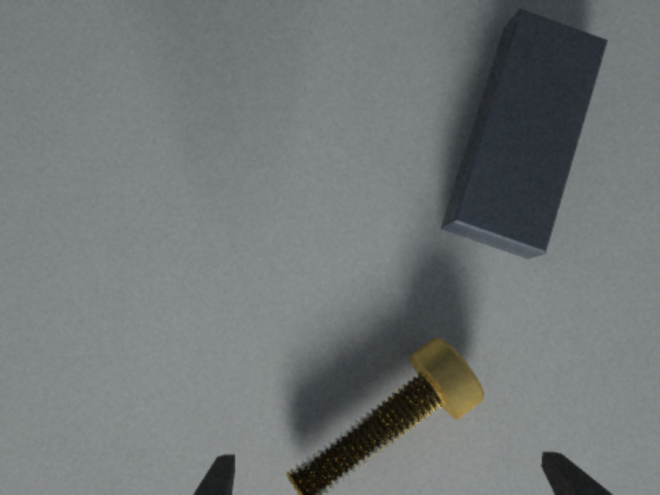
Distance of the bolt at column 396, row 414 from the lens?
0.206m
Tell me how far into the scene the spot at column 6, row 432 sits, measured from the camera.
0.209m
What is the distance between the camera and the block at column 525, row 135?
0.219m
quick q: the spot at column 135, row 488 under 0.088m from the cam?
no
